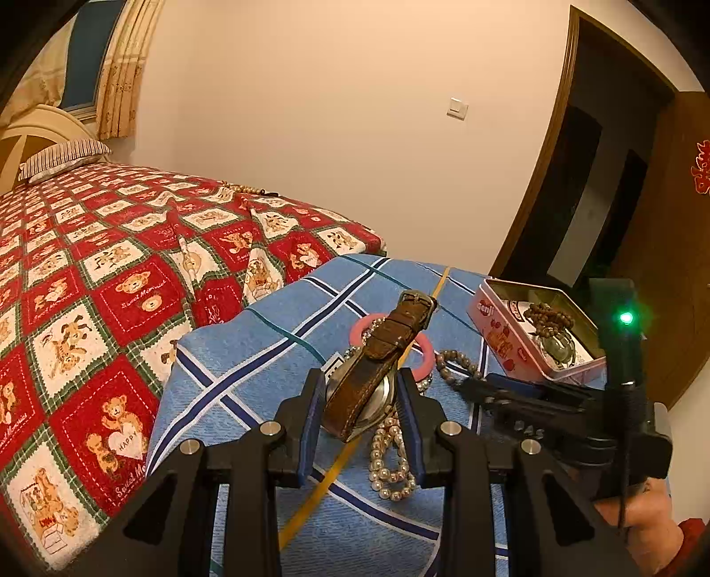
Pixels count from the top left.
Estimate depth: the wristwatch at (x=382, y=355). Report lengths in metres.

0.121 m

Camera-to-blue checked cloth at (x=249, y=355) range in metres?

0.168 m

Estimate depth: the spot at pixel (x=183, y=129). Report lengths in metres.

1.389 m

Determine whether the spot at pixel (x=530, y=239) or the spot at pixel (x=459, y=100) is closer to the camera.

the spot at pixel (x=459, y=100)

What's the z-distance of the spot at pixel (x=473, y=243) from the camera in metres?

1.280 m

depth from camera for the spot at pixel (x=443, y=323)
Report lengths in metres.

0.287 m

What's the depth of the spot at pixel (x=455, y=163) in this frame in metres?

1.111 m

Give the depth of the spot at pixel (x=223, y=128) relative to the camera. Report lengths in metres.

1.328 m

